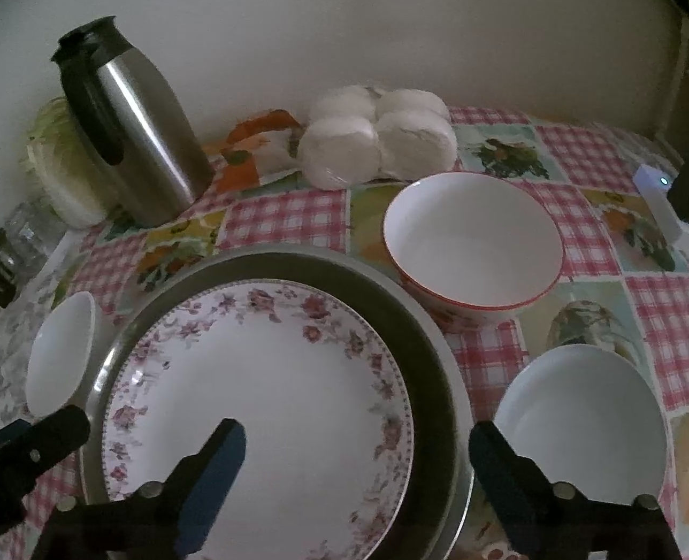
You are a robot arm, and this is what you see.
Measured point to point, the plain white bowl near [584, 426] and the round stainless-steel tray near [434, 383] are 4.0 inches apart.
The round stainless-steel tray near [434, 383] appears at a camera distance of 5.6 inches.
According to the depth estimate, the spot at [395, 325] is 6.5 inches from the camera.
